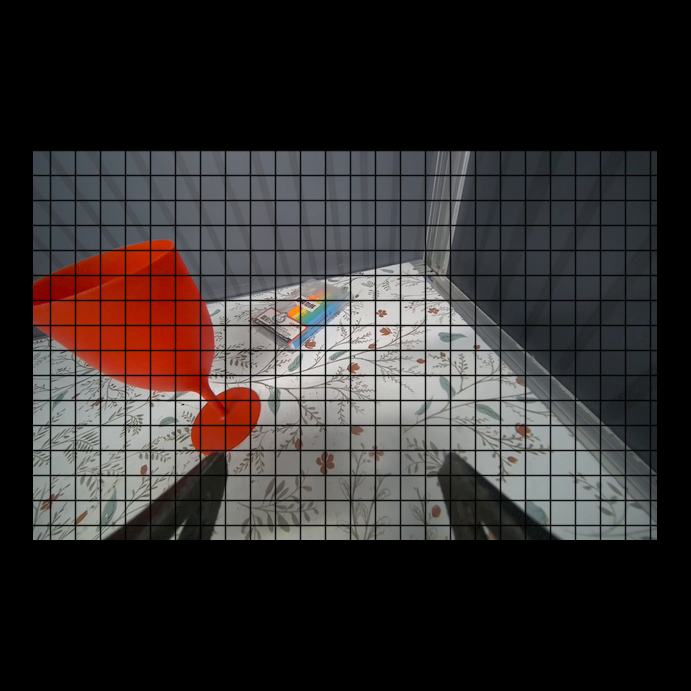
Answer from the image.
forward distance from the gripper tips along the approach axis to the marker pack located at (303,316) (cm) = 24.8
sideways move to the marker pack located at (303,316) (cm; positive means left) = 4.2
